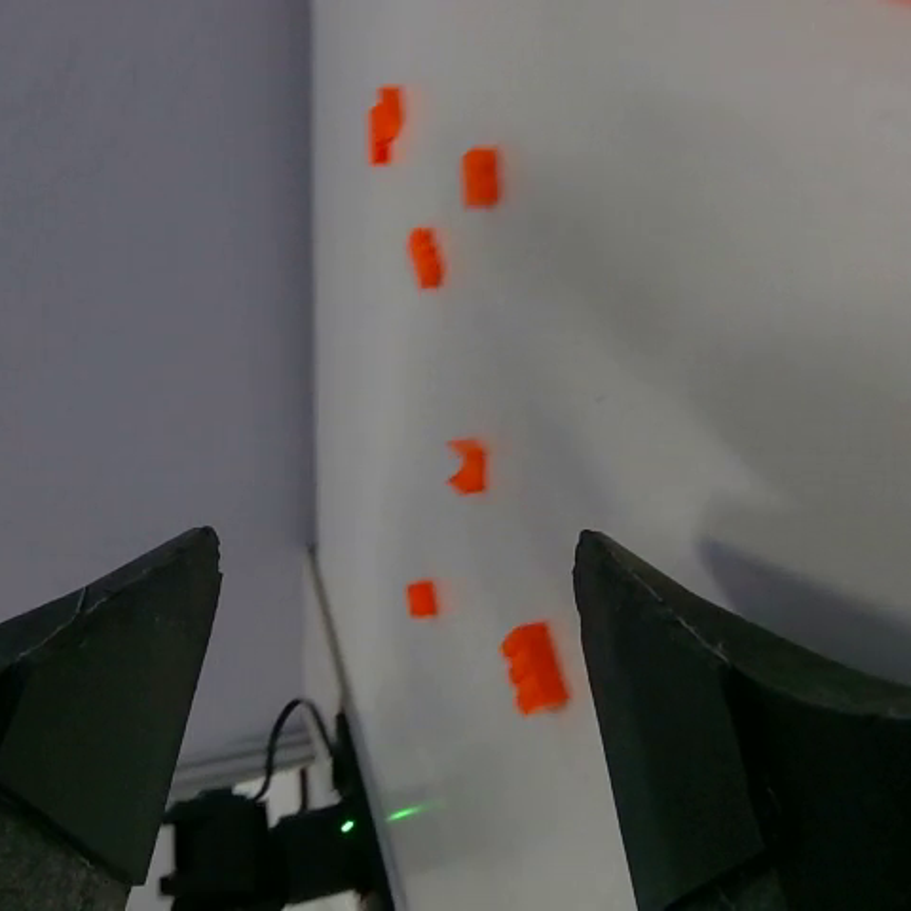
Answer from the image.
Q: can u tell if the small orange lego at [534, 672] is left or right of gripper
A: right
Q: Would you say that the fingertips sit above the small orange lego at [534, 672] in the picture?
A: yes
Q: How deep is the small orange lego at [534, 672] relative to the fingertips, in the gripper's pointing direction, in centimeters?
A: 0.9
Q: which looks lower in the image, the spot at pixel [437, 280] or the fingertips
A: the fingertips
